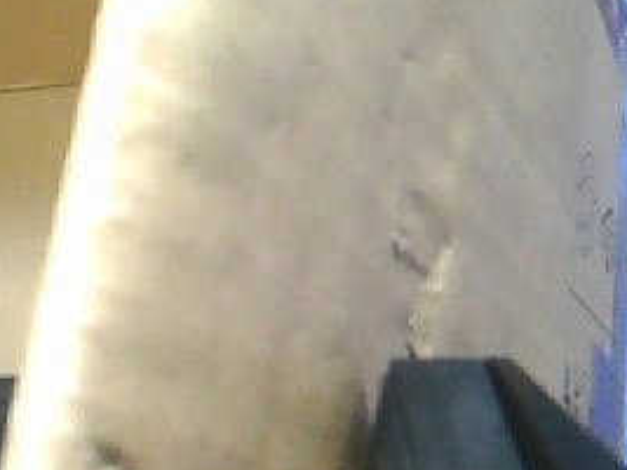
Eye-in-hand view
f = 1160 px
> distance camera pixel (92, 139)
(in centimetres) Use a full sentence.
In this image, the depth of pixel (92, 139) is roughly 7.4 cm.
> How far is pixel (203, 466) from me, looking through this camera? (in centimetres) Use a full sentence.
Seen from the camera, pixel (203, 466) lies at a depth of 8.1 cm.
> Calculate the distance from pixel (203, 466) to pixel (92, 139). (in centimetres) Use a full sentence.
The 3D distance between pixel (203, 466) and pixel (92, 139) comes to 2.4 cm.
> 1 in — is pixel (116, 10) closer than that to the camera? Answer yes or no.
No
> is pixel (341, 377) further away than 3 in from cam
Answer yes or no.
Yes
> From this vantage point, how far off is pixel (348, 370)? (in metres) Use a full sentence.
From where the picture was taken, pixel (348, 370) is about 0.103 m away.
